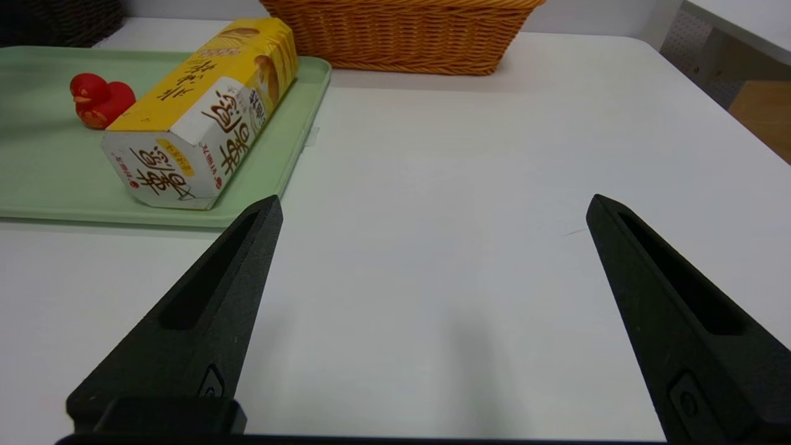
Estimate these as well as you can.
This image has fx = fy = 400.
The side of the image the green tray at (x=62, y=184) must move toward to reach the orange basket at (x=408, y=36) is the right.
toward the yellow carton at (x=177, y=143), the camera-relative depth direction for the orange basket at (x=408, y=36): closer
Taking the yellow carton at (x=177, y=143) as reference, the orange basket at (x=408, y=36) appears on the right side in the photo.
